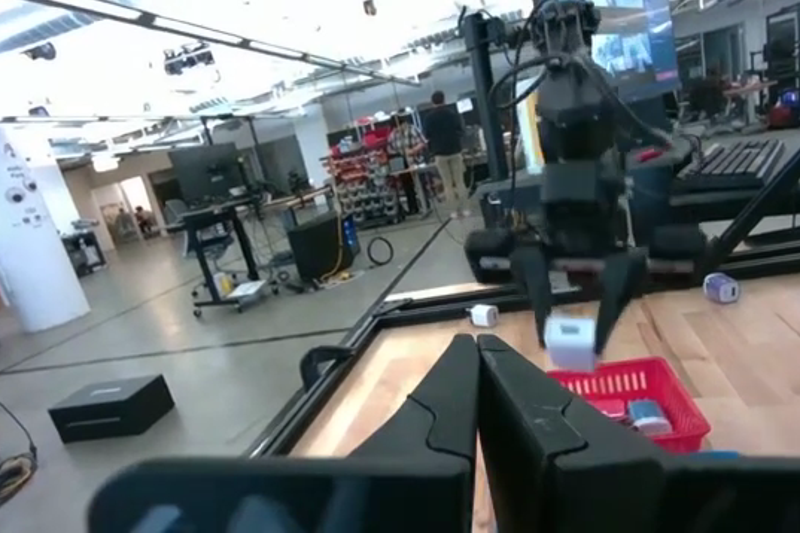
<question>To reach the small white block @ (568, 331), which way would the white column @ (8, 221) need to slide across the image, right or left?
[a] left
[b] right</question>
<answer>[b]</answer>
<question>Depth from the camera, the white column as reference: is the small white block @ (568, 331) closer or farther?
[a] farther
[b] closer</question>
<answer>[b]</answer>
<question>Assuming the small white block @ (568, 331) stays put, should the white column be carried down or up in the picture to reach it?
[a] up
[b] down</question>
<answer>[b]</answer>
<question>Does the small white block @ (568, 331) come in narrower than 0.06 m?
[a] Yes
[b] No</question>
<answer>[a]</answer>
